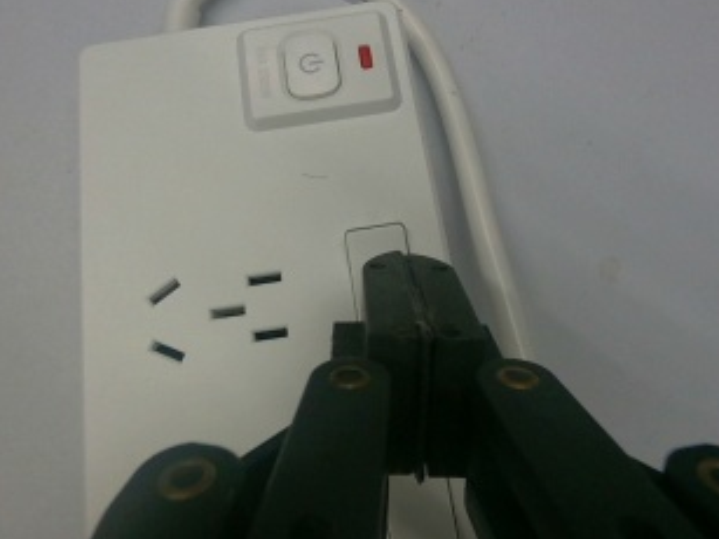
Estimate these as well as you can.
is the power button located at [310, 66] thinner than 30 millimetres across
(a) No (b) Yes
b
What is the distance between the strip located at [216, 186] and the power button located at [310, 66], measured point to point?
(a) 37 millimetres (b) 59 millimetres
a
